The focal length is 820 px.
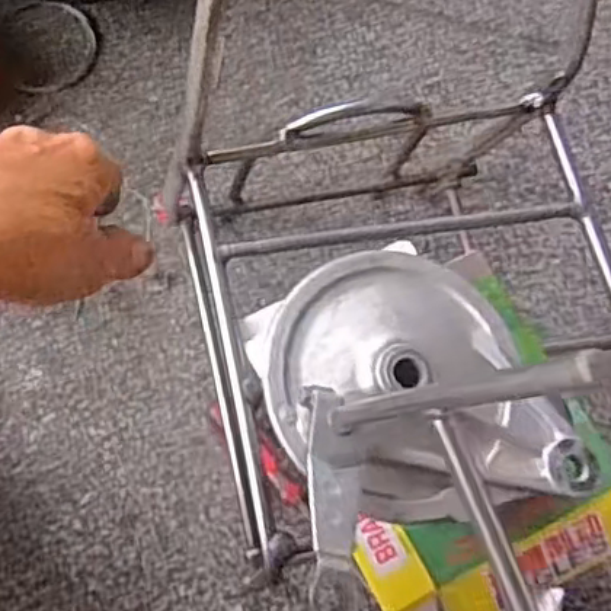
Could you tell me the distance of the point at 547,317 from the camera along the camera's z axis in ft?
2.478

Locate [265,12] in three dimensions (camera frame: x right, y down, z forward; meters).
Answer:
(-0.037, -0.288, 0.786)

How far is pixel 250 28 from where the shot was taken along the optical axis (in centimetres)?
77.8

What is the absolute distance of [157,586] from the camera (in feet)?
2.128

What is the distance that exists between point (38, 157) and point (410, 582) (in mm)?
305

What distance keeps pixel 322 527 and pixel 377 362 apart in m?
0.083

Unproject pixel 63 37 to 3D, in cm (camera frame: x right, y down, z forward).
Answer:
(-23.2, -25.8, 74.5)

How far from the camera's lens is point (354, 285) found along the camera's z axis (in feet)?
1.499

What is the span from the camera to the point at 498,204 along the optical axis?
2.524 feet

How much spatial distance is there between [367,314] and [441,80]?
1.403ft

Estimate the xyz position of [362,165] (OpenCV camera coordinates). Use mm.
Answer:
(50, -128, 752)

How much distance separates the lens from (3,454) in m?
0.647

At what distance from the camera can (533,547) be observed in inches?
19.19

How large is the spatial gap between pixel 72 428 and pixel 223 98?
0.326m

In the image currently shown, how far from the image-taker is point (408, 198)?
29.98 inches

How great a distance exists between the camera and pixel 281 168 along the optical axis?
74.8 cm

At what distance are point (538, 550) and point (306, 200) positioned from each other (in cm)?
35.7

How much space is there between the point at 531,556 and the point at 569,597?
246 mm
